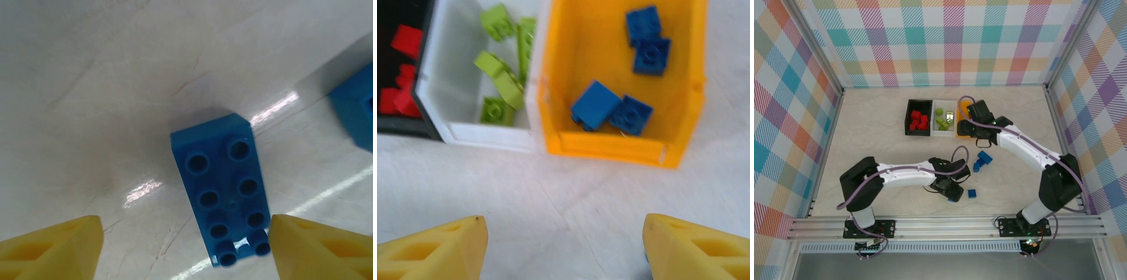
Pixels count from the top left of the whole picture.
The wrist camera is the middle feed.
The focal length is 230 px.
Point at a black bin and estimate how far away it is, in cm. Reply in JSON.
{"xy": [400, 123], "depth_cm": 26.0}
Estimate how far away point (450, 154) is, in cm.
28.8
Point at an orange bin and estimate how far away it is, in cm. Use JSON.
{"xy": [610, 146], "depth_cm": 20.3}
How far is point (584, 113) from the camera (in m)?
0.218
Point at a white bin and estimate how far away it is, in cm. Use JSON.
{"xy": [482, 136], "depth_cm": 23.5}
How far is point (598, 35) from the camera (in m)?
0.261
